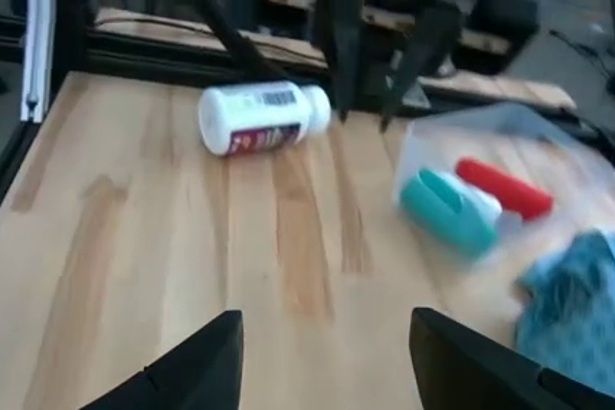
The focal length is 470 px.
Query: depth from camera for the white pill bottle at pixel (261,115)
Don't use digits.
Result: forty-six centimetres
Query: How far away along the pointing direction is the cap at pixel (316,95) from the gripper fingertips? Don't use digits.
Result: forty-four centimetres
Query: Gripper needs to face the white pill bottle at pixel (261,115). What's the shift across and up/down? Don't use digits.
Result: left by four centimetres / up by two centimetres
Query: In the gripper frame, what's the up/down move from the current aim to the cap at pixel (316,95)? Don't use digits.
Result: up by four centimetres
